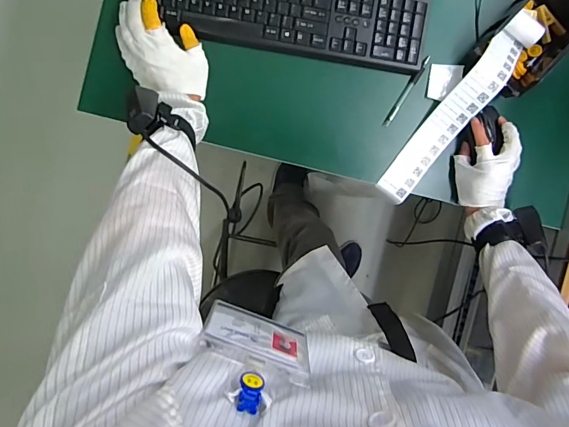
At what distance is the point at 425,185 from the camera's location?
0.618 meters

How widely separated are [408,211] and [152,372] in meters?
1.006

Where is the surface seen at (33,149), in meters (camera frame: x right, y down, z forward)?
(-0.770, -0.207, 1.339)

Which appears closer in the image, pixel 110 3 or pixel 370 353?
pixel 370 353

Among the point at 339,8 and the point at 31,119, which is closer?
the point at 339,8

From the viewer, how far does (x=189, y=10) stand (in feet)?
1.777

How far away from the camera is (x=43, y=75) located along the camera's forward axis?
129.0 centimetres

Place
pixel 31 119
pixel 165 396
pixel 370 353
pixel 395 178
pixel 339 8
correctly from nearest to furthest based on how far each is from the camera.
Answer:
pixel 165 396 → pixel 370 353 → pixel 339 8 → pixel 395 178 → pixel 31 119

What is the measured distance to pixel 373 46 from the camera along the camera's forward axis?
552 millimetres

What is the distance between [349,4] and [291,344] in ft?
1.479

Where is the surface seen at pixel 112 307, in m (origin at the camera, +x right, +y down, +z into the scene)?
(-0.114, 0.061, 0.299)

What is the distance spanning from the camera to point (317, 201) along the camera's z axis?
1.217 meters

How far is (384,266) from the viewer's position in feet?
4.159

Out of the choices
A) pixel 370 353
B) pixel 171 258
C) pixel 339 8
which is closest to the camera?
pixel 171 258

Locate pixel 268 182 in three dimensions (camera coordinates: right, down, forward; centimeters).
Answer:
(-4.3, -9.7, 121.4)

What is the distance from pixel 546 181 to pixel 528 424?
432 mm

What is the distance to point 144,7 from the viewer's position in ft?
1.685

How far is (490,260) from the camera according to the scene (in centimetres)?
52.5

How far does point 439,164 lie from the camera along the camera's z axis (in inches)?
23.75

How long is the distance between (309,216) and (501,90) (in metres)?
0.501

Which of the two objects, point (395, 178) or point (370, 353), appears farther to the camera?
point (395, 178)

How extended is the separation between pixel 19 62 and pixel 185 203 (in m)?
1.148

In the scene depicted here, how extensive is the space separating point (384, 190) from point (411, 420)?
36.3 centimetres
